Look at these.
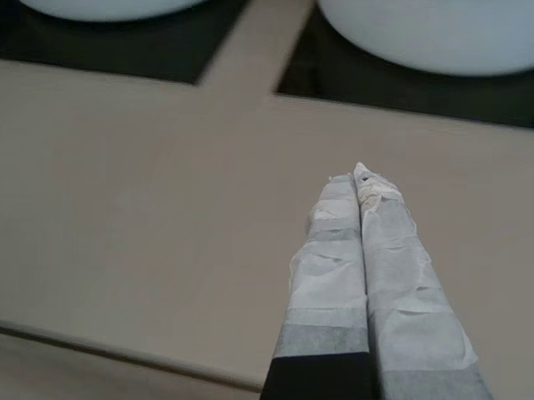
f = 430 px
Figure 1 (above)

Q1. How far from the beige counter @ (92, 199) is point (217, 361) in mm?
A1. About 179 millimetres

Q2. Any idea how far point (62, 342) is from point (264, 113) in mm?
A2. About 245 millimetres

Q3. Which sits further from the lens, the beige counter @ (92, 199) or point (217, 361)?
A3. The beige counter @ (92, 199)

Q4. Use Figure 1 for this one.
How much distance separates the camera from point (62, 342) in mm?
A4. About 297 millimetres

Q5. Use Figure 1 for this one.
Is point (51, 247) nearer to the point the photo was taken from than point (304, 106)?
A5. Yes

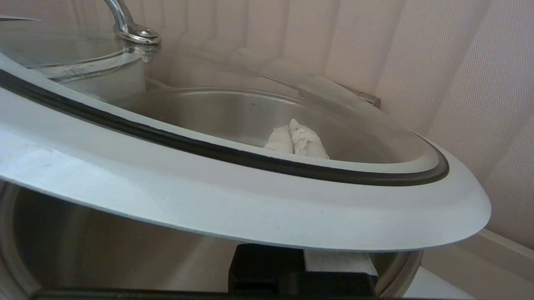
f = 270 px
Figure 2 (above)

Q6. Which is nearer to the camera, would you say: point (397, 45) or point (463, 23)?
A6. Point (463, 23)

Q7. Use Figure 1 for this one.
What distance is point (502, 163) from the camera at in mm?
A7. About 335 millimetres

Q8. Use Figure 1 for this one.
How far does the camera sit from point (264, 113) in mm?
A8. About 409 millimetres

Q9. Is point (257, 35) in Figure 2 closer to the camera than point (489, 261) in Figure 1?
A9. No

